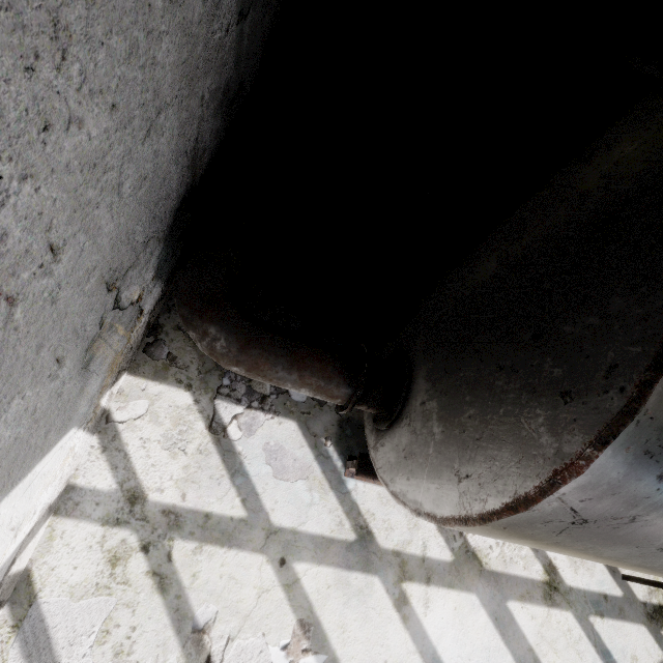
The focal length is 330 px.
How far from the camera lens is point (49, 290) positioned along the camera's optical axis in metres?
1.92

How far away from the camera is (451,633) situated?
372 centimetres

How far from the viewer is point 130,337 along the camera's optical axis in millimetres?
3414

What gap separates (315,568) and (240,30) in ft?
19.1

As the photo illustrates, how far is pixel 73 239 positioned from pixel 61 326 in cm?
59

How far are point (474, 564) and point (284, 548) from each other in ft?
7.98

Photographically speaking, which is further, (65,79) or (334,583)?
(334,583)

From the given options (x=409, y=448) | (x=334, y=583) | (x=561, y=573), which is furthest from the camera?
(x=561, y=573)

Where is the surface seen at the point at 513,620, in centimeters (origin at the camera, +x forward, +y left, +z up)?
(400, -220, -348)

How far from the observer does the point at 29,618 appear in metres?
2.72

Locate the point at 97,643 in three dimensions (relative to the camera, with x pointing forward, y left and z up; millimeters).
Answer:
(2797, 1971, -2635)

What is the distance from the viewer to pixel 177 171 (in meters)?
3.17

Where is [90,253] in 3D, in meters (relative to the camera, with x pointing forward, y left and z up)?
(2.21, 1.60, 0.52)

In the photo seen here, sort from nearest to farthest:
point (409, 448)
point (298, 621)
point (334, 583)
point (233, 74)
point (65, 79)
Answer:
point (65, 79), point (409, 448), point (298, 621), point (334, 583), point (233, 74)

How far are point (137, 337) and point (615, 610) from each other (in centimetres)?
710

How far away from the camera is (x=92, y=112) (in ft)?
5.84

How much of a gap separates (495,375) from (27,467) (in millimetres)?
3297

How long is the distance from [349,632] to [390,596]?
1.81ft

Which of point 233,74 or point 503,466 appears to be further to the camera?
point 233,74

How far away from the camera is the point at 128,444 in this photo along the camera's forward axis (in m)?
3.43

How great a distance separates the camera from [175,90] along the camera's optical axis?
2.59 meters

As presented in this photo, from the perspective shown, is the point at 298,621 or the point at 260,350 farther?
the point at 298,621

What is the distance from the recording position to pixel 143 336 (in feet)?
12.5
